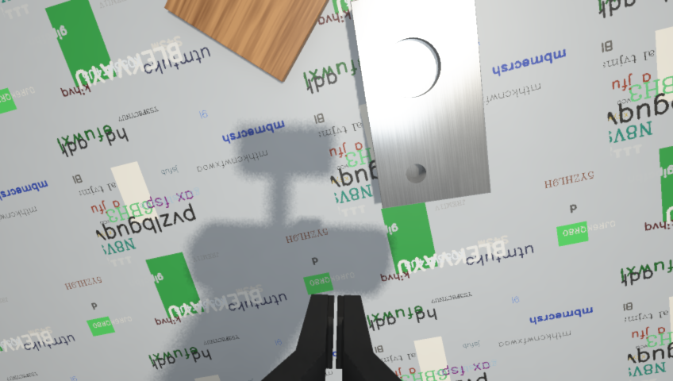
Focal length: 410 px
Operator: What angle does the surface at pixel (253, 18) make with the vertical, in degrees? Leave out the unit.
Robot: 90
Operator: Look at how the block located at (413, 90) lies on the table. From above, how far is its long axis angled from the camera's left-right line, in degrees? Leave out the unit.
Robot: 80
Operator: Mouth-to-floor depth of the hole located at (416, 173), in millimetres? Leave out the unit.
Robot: 18
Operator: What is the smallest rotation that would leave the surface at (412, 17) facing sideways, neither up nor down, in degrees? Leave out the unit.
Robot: 90
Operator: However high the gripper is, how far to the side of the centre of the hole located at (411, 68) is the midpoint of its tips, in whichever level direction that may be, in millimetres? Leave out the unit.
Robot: 94
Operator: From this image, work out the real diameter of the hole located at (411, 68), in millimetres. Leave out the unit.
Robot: 38
